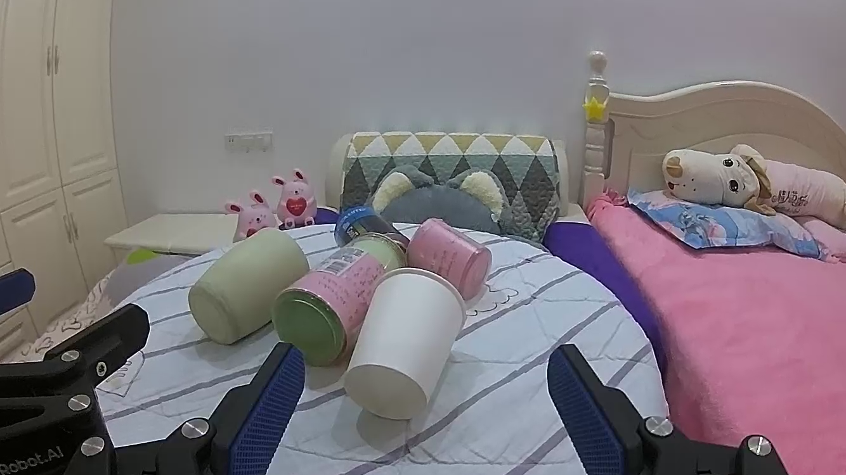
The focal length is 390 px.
The width across the white paper cup seen at 411,327 works out to 0.058 m.
The pink label seen at 344,282 lies at a distance from the pink cup seen at 439,250 of about 0.112 m.
Relative to the camera, the pink cup seen at 439,250 sits at a depth of 0.369 m.
